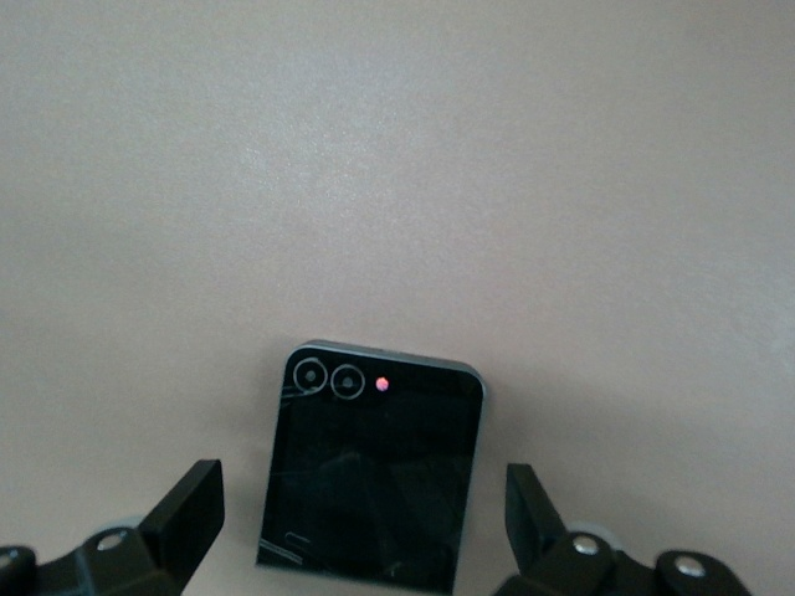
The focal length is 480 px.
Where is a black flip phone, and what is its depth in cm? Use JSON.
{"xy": [374, 446], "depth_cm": 16.8}
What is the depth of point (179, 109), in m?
0.179
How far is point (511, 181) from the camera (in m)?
0.177
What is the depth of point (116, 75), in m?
0.180
